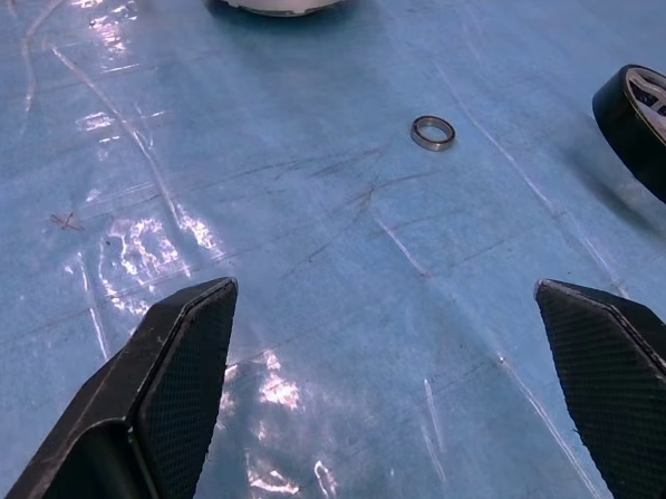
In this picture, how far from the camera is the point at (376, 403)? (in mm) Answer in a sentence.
The point at (376, 403) appears at a camera distance of 129 mm.
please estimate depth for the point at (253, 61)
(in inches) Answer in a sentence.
From the lens, the point at (253, 61) is about 8.6 in away.
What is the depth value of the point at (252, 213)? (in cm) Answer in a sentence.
The point at (252, 213) has a depth from the camera of 16.5 cm.
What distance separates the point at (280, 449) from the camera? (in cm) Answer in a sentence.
The range from the camera to the point at (280, 449) is 11.9 cm.
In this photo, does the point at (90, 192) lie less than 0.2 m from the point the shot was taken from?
yep
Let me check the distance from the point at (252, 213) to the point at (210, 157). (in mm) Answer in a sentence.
The segment joining the point at (252, 213) and the point at (210, 157) has a length of 34 mm.
